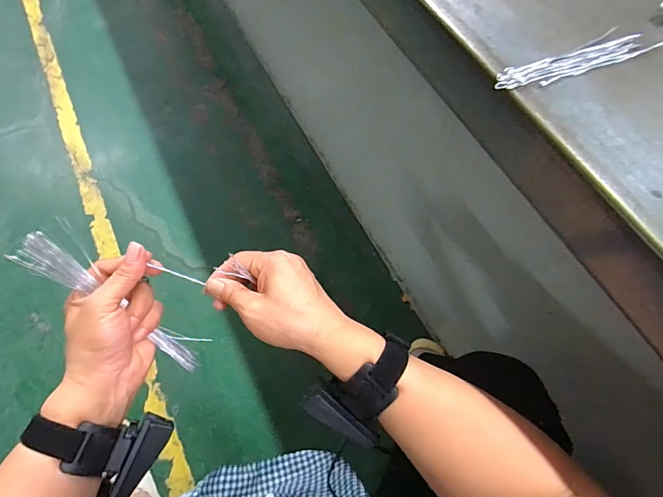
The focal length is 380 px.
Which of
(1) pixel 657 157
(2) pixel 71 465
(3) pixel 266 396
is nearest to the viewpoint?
(1) pixel 657 157

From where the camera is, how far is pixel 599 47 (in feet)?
0.823

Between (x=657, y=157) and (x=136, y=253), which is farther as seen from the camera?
(x=136, y=253)

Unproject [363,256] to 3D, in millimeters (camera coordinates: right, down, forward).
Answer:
(74, 18, 905)

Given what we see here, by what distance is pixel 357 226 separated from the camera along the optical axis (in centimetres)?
92.7

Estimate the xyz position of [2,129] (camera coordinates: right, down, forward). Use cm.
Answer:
(-88.0, -31.7, 100.5)

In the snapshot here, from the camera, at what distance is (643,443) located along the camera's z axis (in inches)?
13.87

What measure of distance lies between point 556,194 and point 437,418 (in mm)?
182

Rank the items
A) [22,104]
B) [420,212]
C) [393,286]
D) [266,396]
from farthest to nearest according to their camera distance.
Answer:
[22,104] → [393,286] → [266,396] → [420,212]

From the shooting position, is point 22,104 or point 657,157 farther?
point 22,104

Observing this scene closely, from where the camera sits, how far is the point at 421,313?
0.831 m

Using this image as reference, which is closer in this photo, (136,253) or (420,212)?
(136,253)

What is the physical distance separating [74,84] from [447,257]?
1.135 meters

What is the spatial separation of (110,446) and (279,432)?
48.4cm

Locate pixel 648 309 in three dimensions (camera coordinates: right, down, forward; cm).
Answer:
(17.5, 3.4, 21.7)

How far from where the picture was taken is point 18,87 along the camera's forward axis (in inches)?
42.31

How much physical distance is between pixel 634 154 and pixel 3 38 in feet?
5.224

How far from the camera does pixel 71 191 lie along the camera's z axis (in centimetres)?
94.2

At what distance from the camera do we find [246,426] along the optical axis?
749 mm

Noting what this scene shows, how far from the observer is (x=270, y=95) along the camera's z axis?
3.639 feet

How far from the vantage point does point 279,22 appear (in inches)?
42.36

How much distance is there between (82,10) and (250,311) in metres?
1.403

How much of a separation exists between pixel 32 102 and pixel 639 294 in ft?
4.479
